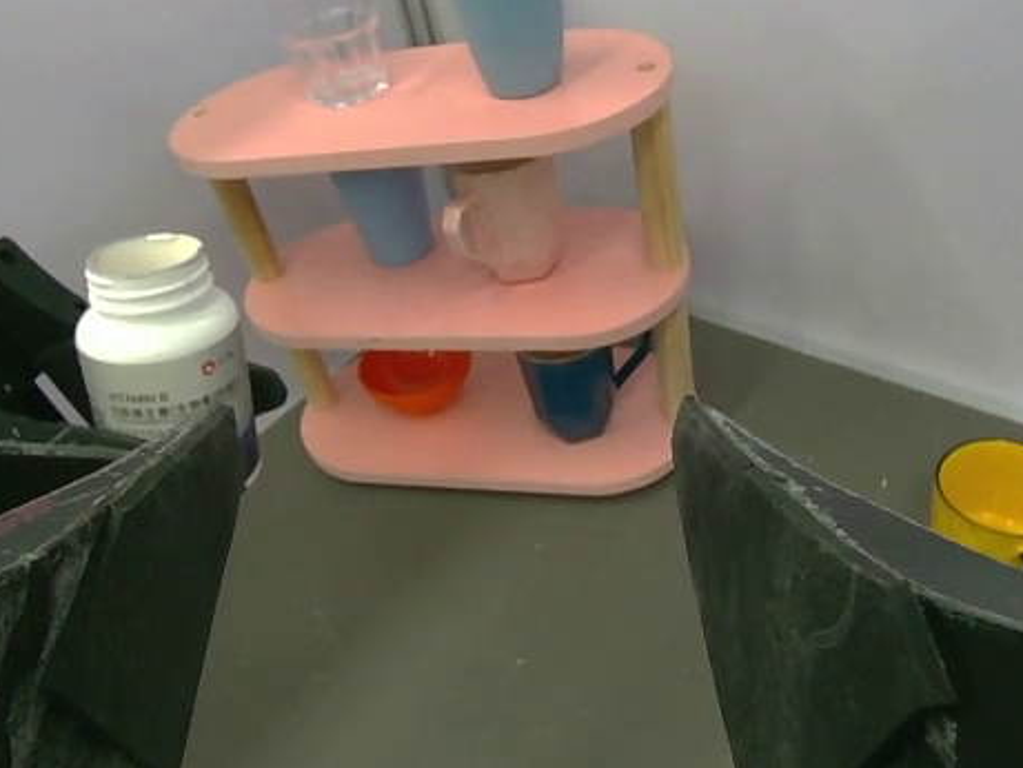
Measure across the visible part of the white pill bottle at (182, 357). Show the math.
Real span ≈ 4.8 cm
Endpoints: (83, 373), (243, 348)
Apparent span = √((243 − 83)² + (373 − 348)²) = 162 px
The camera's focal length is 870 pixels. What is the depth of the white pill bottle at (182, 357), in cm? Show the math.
Distance from the camera = focal length × real span ÷ apparent span = 870 × 4.8 ÷ 162 = 25.8 cm
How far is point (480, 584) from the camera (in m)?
0.72
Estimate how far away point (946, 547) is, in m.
0.09
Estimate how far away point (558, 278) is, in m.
0.71
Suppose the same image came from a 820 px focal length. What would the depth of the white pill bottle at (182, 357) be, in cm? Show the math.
Distance from the camera = focal length × real span ÷ apparent span = 820 × 4.8 ÷ 162 = 24.3 cm
